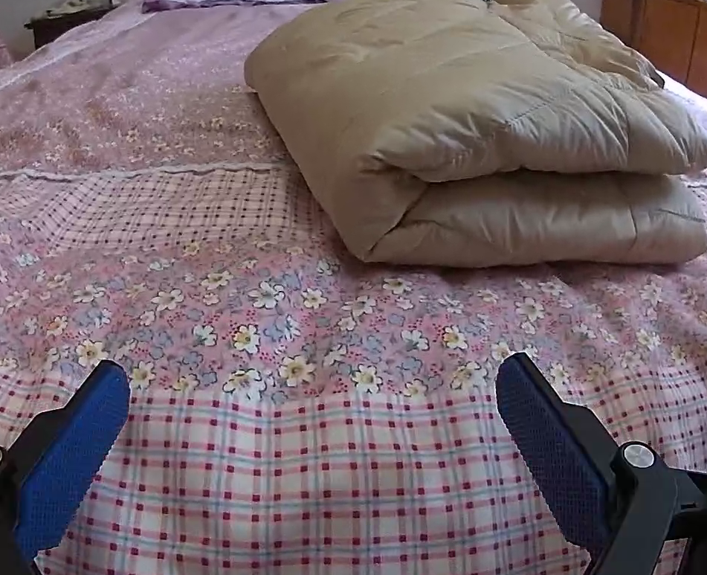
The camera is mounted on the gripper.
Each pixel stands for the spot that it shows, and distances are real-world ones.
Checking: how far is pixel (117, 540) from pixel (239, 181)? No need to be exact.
0.18 m
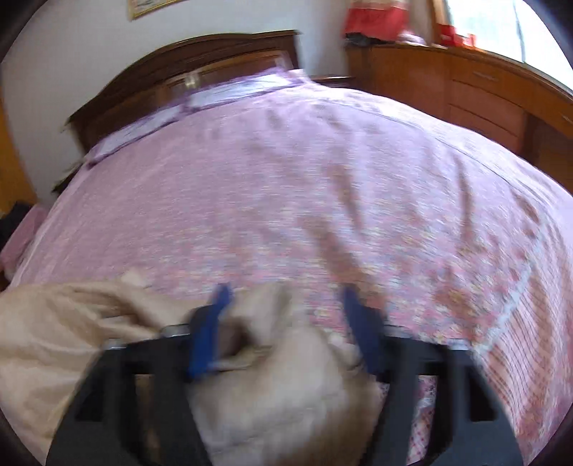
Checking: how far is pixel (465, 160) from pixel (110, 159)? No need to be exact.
1.38 m
